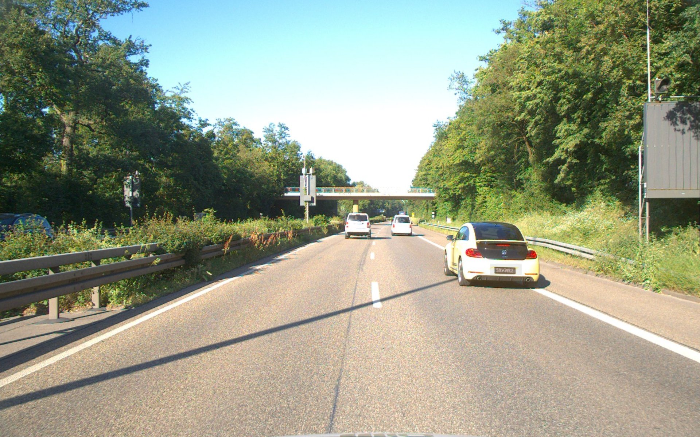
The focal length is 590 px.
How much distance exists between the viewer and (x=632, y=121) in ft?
63.3

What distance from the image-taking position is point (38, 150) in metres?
31.9

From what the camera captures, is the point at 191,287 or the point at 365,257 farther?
the point at 365,257

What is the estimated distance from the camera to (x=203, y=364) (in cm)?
605

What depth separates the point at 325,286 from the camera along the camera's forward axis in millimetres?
13030

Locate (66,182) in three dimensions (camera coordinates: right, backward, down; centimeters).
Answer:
(-2052, -4184, -221)

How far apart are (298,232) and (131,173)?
19334 millimetres

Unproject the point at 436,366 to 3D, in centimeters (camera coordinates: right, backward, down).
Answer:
(85, -621, 152)

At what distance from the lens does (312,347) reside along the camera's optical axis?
22.7 ft

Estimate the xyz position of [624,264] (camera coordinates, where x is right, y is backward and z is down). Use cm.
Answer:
(711, -1557, 126)

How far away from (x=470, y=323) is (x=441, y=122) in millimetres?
59955

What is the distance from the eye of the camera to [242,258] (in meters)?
18.3

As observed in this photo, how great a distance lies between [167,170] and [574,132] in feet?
155

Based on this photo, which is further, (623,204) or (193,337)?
(623,204)

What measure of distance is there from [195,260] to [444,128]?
55810mm

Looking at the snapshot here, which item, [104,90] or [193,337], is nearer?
[193,337]

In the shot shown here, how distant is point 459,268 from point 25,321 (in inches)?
391

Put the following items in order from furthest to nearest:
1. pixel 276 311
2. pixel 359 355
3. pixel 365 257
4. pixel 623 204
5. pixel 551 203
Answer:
pixel 551 203
pixel 623 204
pixel 365 257
pixel 276 311
pixel 359 355

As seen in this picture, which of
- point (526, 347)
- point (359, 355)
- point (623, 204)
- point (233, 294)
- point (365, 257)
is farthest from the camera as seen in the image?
point (623, 204)

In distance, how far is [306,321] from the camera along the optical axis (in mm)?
8619

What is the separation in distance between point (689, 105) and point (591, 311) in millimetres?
10575

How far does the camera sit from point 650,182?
17.7 meters

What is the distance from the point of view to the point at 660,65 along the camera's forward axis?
19.4 m
